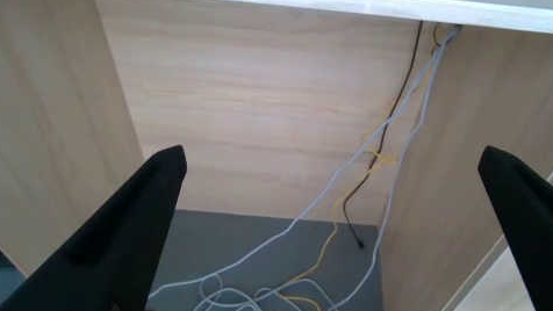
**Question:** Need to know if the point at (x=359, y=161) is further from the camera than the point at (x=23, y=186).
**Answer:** yep

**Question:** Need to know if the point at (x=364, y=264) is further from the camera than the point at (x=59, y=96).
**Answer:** yep

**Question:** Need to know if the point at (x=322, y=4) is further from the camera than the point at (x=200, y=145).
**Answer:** nope

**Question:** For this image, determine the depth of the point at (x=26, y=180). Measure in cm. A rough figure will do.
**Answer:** 71 centimetres

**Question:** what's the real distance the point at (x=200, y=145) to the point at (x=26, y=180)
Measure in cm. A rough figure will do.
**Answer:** 48 centimetres

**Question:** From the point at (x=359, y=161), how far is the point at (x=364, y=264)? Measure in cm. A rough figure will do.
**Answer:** 34 centimetres

